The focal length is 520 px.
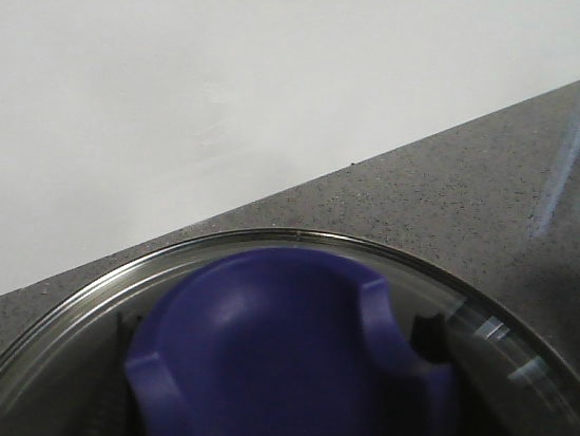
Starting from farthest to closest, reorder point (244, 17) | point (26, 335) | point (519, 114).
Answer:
1. point (519, 114)
2. point (244, 17)
3. point (26, 335)

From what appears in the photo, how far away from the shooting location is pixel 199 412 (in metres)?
0.10

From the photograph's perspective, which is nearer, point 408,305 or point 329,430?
point 329,430

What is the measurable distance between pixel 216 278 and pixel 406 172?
39.7cm

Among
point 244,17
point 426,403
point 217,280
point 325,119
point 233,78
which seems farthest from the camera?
point 325,119

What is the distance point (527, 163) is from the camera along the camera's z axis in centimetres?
50.2

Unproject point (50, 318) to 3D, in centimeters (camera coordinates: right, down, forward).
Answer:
(-7.5, 3.1, 16.5)

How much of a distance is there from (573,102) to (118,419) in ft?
2.07

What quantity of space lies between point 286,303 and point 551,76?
0.60 metres

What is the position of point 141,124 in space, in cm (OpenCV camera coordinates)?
(-9.9, -6.3, 34.6)

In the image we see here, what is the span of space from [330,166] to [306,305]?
37.3 centimetres

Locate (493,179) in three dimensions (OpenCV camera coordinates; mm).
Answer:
(187, -35, 480)

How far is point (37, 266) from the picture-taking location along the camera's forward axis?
1.197 feet

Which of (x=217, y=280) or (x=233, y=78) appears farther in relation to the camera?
(x=233, y=78)

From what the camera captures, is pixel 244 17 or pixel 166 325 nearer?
pixel 166 325

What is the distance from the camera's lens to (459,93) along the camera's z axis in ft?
1.71

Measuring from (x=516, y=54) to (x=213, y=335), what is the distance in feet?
1.74

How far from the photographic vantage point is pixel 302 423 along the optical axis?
0.328 ft

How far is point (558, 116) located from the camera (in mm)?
569

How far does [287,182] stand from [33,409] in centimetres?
38.6

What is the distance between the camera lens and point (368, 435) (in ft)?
0.32

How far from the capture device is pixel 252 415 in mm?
100

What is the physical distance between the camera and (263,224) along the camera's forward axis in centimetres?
42.6
